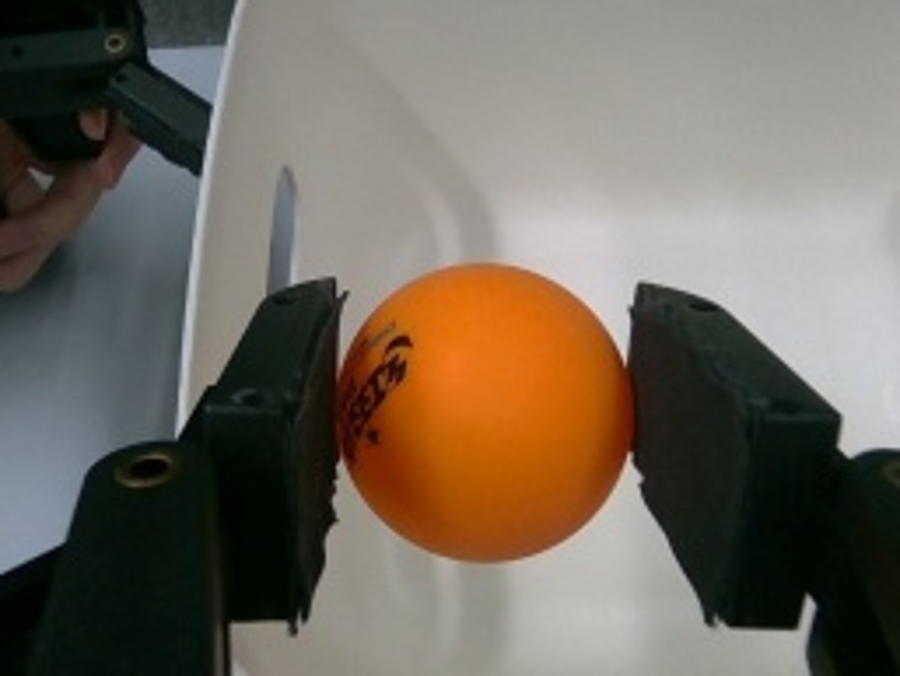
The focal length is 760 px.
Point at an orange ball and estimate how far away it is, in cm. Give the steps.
Position in the image: (485, 387)
Opposite edges: (485, 264), (485, 562)
Size in pixels = 562 - 264 = 298 px
Actual size ≈ 3.5 cm
Depth = focal length × actual size / size in pixels = 760 × 3.5 / 298 = 8.9 cm
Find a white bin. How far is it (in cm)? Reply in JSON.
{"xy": [761, 89], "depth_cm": 24.6}
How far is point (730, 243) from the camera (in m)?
0.296
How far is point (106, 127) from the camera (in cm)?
21.9
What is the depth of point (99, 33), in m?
0.192
